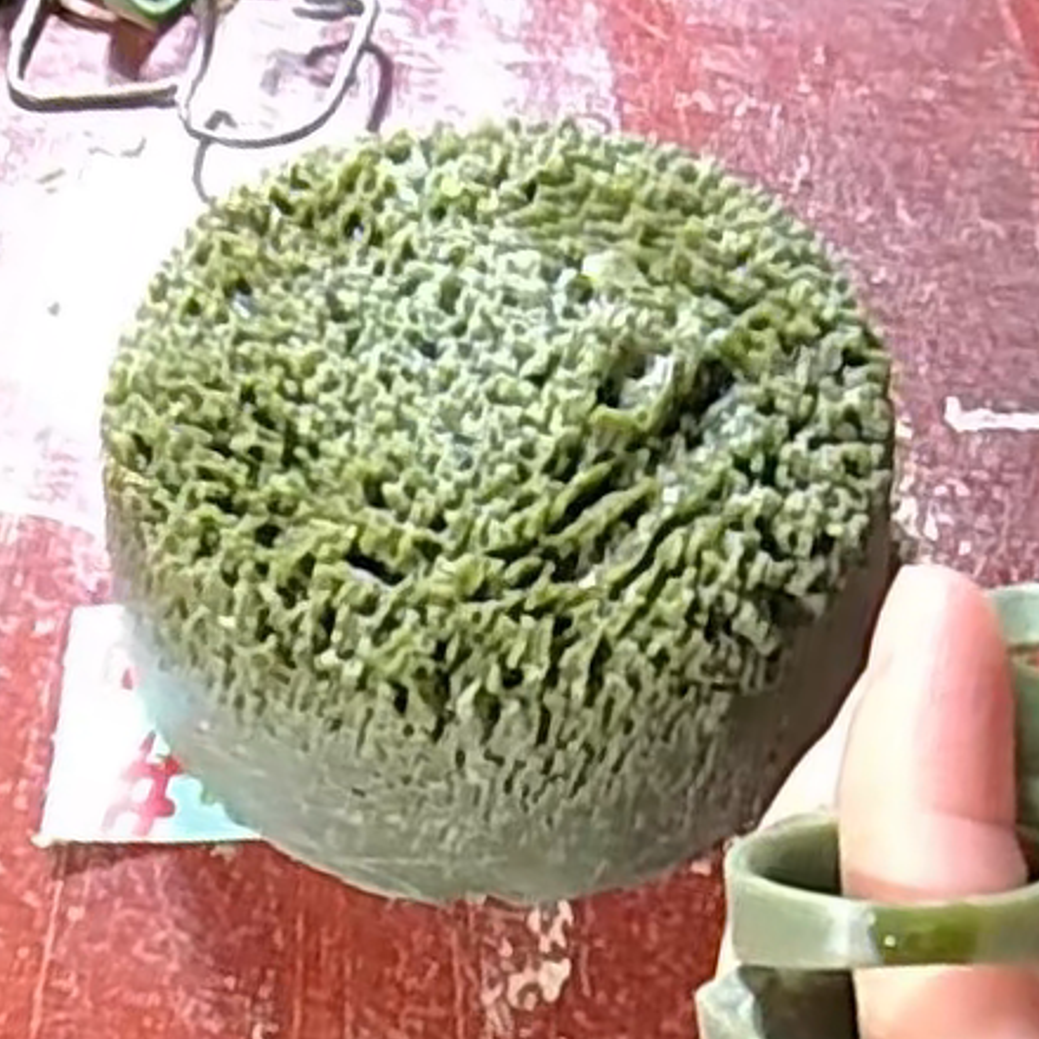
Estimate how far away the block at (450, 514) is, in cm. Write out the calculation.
Endpoints: (100, 484), (900, 484)
Physical span ≈ 11.0 cm
Span in the image = 900 - 100 = 800 px
Focal length ≈ 1480 px
Distance from the camera = focal length · physical span / span in the image = 1480 · 11.0 / 800 = 20.4 cm
